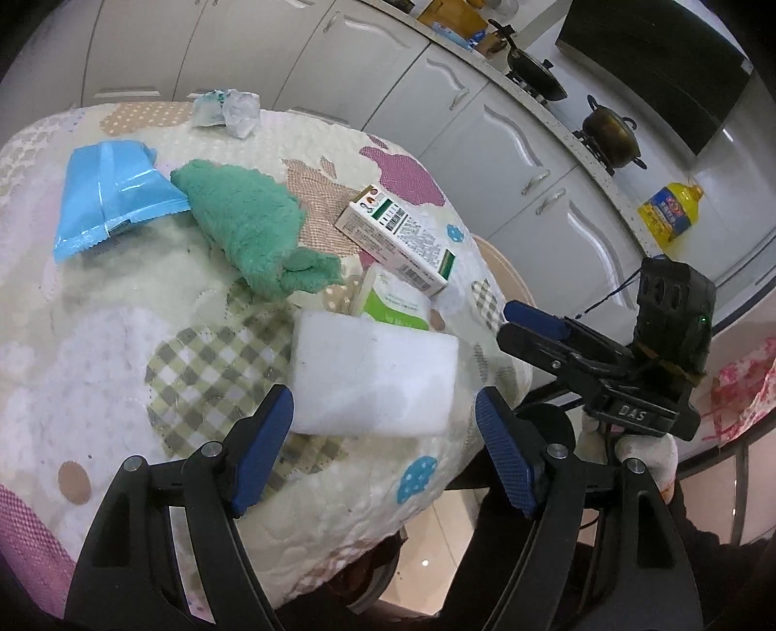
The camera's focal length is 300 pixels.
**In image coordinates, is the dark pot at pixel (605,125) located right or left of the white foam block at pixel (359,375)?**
right

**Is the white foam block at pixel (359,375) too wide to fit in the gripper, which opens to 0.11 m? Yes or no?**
no

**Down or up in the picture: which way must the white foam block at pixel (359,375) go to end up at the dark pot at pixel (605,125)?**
up

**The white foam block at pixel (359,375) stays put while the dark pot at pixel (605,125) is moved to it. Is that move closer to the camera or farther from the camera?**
closer

